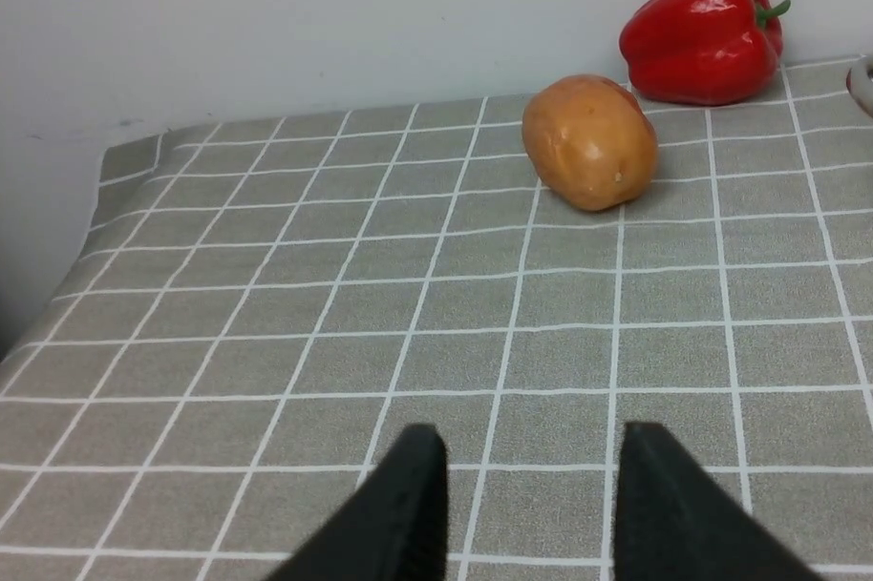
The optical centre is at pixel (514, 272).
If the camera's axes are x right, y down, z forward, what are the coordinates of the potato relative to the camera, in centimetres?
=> (3.6, -6.2, 41.0)
